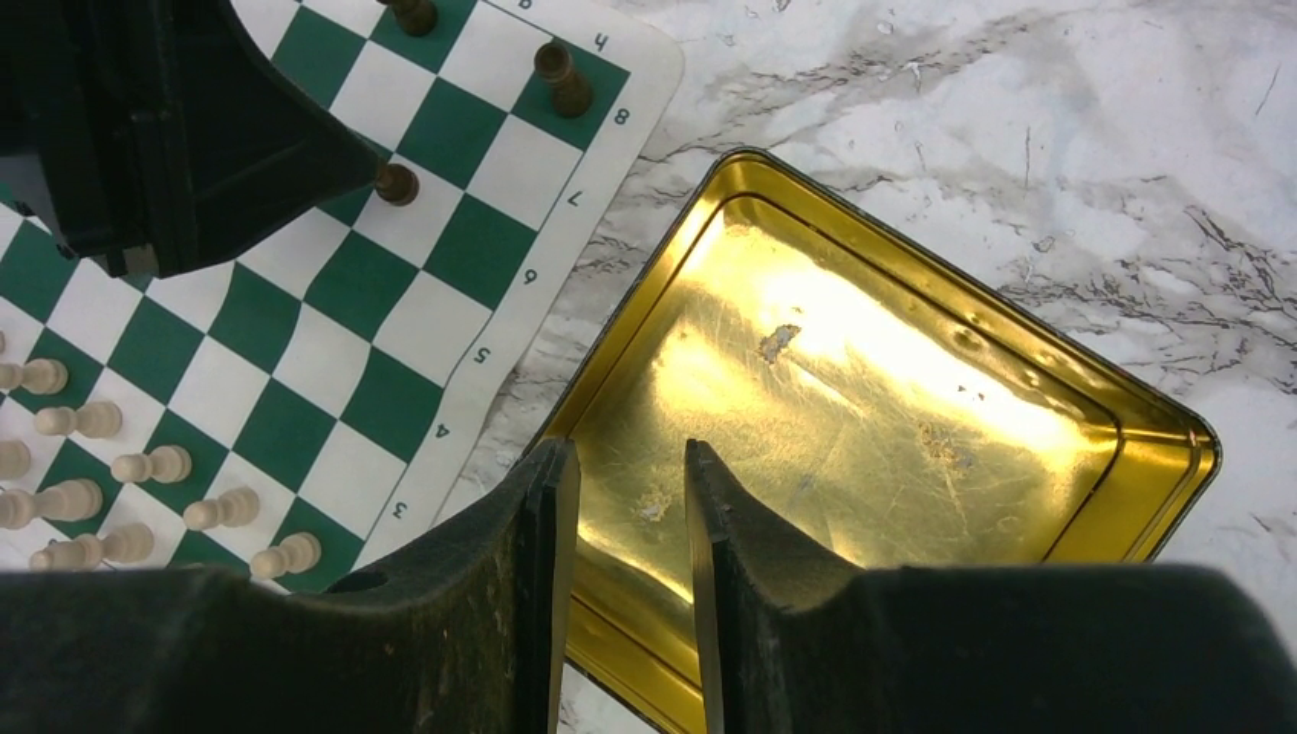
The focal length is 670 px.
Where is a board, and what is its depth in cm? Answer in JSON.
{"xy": [308, 360], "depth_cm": 28.0}
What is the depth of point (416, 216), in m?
0.277
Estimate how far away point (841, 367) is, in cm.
24.8
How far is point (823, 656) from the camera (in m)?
0.041
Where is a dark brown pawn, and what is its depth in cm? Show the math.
Location: (555, 68)
Edge pixels: (546, 45), (580, 113)
Span in pixels = sqrt((580 - 546)**2 + (113 - 45)**2) = 76 px
Actual span ~ 2.9 cm
Depth = focal length * actual span / span in pixels = 670 * 2.9 / 76 = 25.6 cm
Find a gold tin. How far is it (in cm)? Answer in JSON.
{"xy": [938, 435], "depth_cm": 24.2}
